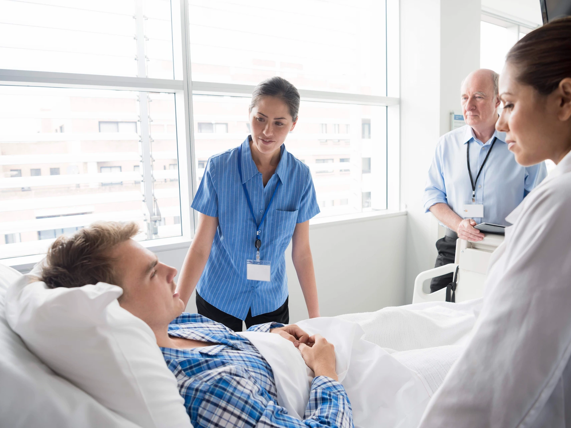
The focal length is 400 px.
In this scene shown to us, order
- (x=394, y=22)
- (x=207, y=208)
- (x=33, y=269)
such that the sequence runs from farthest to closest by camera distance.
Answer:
(x=394, y=22), (x=207, y=208), (x=33, y=269)

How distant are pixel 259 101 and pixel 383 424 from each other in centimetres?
129

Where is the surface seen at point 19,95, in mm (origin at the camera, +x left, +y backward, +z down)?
(1426, -2170, -636)

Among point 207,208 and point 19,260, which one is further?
point 19,260

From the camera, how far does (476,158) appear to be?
2.46m

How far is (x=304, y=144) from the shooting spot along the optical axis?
326cm

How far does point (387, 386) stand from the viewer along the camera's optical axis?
1.27 m

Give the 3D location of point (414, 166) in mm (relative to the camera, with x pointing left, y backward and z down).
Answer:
(-1151, -3559, -428)

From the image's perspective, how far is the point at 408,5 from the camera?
342cm

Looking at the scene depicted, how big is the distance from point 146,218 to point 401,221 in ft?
7.24

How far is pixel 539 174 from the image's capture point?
2314 mm

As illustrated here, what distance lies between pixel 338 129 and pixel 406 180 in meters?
0.79

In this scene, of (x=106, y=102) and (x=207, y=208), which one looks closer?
(x=207, y=208)

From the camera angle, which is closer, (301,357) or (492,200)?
(301,357)

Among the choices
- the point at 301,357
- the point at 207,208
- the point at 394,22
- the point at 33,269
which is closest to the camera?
the point at 33,269

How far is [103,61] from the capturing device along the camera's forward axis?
7.75ft

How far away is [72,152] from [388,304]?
2752 mm

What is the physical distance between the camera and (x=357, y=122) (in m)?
3.58

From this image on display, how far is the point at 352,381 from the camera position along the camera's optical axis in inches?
51.3

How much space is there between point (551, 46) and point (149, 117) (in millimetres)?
2243

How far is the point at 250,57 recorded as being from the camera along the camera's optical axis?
2.93m

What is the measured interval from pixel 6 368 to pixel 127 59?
7.10ft

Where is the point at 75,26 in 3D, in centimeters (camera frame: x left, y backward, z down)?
(118, -227, -105)
